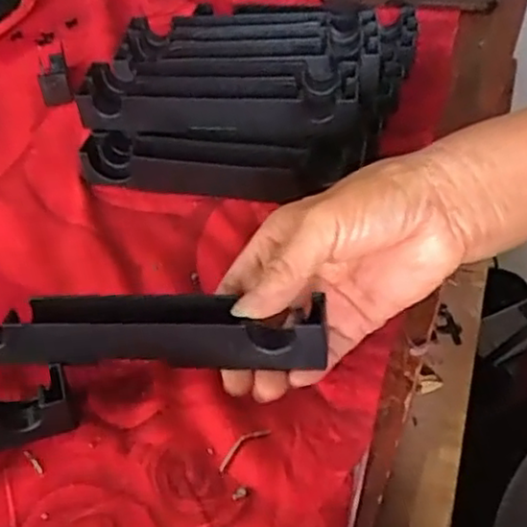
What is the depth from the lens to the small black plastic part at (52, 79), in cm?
60.5
